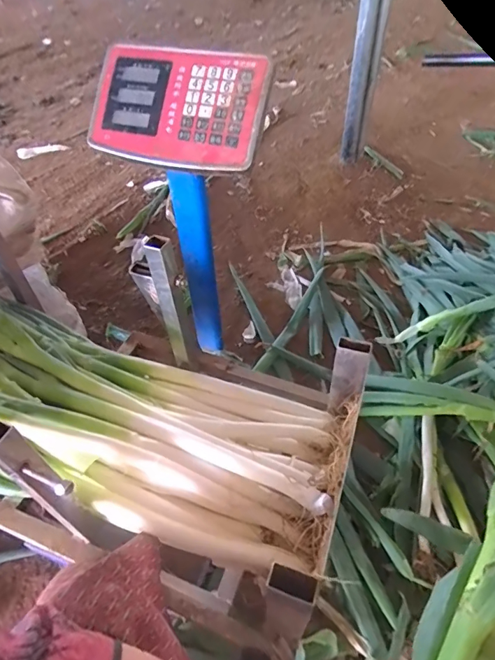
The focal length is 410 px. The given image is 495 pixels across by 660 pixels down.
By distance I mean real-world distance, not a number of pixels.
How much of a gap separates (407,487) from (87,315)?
3.143 feet

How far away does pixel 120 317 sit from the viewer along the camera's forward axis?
4.164 feet

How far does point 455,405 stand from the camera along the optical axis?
0.789m

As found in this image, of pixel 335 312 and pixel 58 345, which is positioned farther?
pixel 335 312

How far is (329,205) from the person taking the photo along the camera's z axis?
1.583m

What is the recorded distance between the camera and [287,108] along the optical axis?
2.348 m

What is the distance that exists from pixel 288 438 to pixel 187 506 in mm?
158

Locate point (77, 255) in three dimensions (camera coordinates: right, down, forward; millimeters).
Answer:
(-600, -264, 1457)

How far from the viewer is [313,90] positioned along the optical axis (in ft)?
8.386

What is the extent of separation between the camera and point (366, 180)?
1658mm

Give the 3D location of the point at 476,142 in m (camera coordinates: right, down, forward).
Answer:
(1.068, -0.872, 1.919)

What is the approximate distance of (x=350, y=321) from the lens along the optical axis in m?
1.154

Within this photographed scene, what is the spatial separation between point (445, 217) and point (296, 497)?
1445 millimetres

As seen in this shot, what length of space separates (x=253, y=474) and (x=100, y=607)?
8.15 inches

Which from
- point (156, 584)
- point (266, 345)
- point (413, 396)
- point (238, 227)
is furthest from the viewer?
point (238, 227)

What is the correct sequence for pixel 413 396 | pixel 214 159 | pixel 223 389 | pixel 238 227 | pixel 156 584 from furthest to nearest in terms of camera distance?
1. pixel 238 227
2. pixel 413 396
3. pixel 223 389
4. pixel 214 159
5. pixel 156 584

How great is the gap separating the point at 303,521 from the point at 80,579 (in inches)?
9.14

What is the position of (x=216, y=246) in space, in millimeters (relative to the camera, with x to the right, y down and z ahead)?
(-111, -298, 1466)

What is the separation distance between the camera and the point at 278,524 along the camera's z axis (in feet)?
1.534

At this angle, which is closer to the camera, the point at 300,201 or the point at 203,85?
the point at 203,85

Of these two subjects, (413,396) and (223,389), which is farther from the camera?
(413,396)

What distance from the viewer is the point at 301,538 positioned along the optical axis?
1.435 ft

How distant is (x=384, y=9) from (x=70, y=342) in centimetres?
153.2
